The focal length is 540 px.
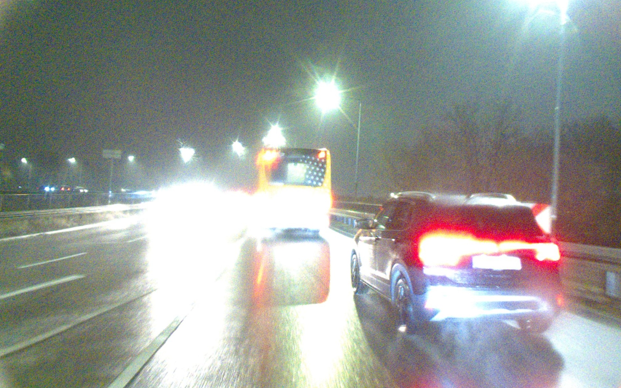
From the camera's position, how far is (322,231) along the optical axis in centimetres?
1863

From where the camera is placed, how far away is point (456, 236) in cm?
520

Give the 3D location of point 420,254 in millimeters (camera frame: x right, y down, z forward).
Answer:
(1082, 565, 5320)

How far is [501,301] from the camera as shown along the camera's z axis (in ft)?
16.5

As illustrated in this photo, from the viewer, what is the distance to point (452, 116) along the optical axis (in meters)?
40.7

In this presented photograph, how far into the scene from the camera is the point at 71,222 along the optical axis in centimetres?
2264

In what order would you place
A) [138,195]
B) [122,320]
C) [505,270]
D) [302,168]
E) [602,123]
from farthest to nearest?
[138,195]
[602,123]
[302,168]
[122,320]
[505,270]

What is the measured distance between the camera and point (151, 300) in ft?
26.2

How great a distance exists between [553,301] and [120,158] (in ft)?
87.7

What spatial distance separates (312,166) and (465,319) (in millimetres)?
13726

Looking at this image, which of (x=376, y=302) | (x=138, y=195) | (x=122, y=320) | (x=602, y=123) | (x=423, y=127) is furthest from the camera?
(x=138, y=195)

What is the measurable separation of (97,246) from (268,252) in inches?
220

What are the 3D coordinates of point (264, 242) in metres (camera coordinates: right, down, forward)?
(-1.51, 1.51, 17.83)

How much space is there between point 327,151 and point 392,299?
12438 mm

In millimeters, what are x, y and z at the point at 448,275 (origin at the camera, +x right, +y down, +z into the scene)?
(1293, 729, 5057)

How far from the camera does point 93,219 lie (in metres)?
26.5

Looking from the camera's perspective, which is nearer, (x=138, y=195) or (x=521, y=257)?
(x=521, y=257)

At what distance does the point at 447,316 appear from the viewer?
5.05 m

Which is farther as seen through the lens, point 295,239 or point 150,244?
point 295,239

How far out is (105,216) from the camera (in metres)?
26.7

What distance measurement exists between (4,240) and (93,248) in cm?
384

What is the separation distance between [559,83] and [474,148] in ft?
72.4

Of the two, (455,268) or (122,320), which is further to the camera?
(122,320)
